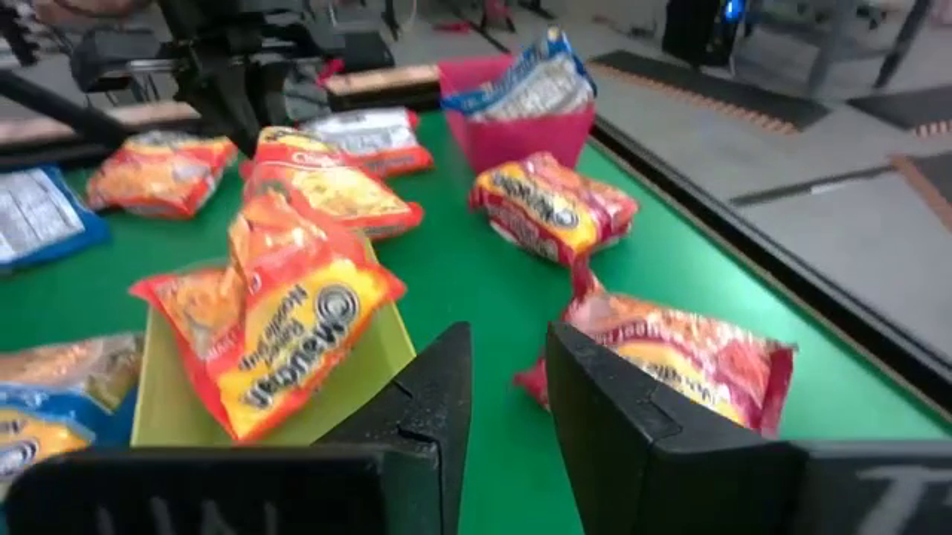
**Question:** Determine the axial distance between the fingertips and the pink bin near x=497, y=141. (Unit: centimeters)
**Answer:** 36.9

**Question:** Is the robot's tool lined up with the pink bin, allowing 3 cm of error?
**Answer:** yes

